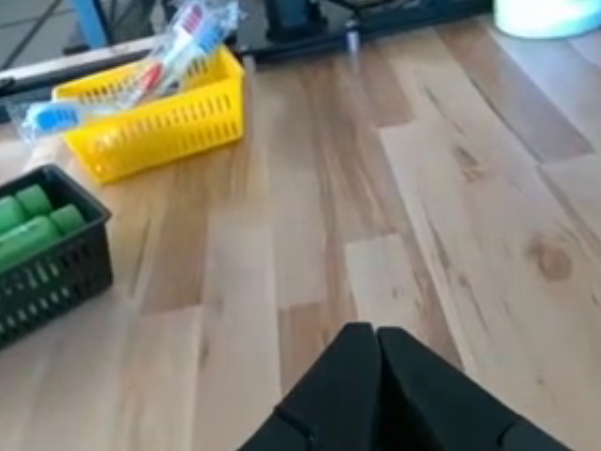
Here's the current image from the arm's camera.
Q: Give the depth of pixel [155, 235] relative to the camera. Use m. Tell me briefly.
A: Pixel [155, 235] sits about 0.486 meters away.
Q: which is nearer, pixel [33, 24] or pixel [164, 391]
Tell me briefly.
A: Pixel [164, 391], I think.
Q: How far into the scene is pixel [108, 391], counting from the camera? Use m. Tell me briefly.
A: Somewhere near 0.363 meters.
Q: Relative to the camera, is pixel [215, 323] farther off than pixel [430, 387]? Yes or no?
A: yes
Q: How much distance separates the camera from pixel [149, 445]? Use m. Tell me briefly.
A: Around 0.326 meters.
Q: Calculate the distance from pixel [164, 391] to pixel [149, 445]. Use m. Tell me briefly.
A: About 0.034 meters apart.
